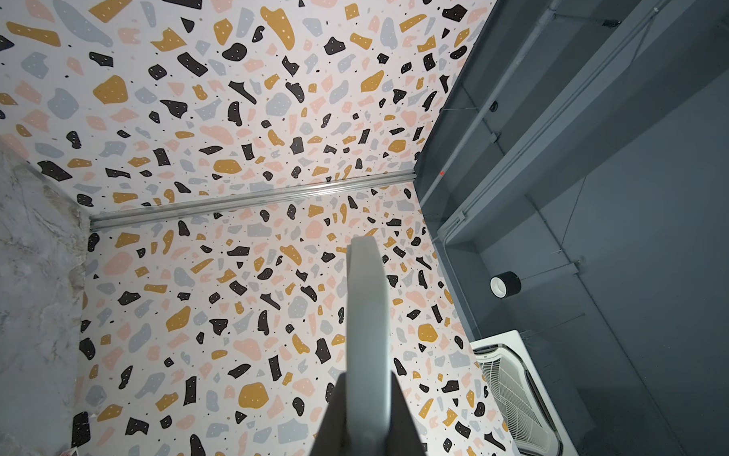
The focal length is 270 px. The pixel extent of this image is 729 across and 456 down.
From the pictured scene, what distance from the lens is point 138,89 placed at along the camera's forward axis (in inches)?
19.41

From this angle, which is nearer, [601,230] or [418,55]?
[418,55]

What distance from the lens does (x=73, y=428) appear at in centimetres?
48.1

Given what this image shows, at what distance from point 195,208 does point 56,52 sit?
0.404 meters

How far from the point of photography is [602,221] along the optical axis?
217.0 cm

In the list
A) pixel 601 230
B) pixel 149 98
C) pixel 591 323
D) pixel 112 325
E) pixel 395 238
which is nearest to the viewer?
pixel 149 98

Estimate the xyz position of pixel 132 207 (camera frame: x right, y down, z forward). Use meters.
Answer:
(-0.609, -0.050, 0.711)

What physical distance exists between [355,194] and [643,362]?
8.683 feet

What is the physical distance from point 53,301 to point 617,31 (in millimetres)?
2604

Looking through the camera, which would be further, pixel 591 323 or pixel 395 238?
pixel 591 323

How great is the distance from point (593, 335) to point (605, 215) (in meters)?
0.977

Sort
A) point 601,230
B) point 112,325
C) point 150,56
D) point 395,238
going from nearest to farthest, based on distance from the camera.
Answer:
point 150,56
point 112,325
point 395,238
point 601,230

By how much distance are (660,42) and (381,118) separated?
1.901 m

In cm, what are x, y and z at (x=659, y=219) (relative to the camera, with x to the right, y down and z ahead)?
(203.1, -5.7, 187.0)

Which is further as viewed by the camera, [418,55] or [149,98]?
[418,55]

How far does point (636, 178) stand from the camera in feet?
6.419

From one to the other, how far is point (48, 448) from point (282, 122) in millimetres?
691

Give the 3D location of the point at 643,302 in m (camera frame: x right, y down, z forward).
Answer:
(2.069, 0.517, 1.995)

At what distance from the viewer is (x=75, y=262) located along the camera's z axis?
57.2 cm

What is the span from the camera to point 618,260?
2.107 metres

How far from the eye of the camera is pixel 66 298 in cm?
52.7

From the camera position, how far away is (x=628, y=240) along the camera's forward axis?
2.035 metres

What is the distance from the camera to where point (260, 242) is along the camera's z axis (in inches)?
31.48
